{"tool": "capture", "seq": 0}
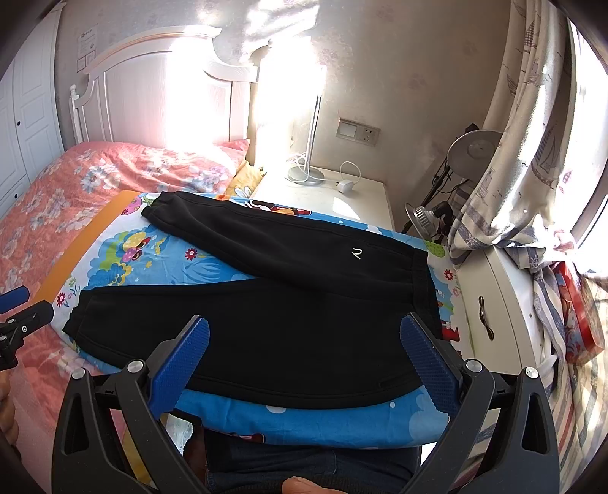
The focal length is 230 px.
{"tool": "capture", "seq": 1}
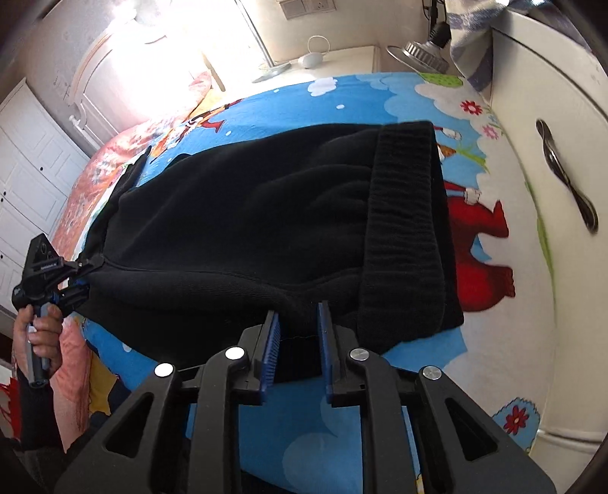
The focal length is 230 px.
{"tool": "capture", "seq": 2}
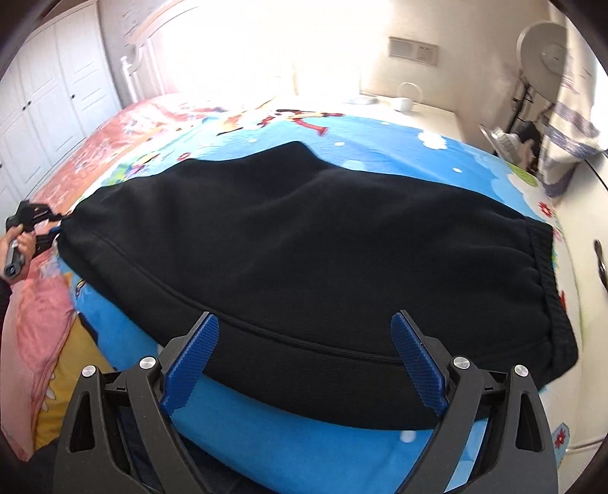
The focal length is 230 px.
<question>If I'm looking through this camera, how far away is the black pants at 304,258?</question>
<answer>approximately 0.205m</answer>
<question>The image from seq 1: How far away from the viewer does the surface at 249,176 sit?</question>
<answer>approximately 0.222m</answer>
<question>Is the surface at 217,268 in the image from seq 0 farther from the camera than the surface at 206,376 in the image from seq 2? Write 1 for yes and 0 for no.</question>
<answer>1</answer>
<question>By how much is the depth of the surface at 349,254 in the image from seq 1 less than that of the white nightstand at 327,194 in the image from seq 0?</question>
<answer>0.684m</answer>
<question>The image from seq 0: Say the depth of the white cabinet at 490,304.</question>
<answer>approximately 0.434m</answer>
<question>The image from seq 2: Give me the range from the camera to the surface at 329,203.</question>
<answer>approximately 0.235m</answer>
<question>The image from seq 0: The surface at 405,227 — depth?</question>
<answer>approximately 0.919m</answer>
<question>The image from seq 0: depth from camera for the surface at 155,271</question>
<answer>approximately 0.376m</answer>
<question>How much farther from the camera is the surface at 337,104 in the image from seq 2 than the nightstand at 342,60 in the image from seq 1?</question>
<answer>0.130m</answer>
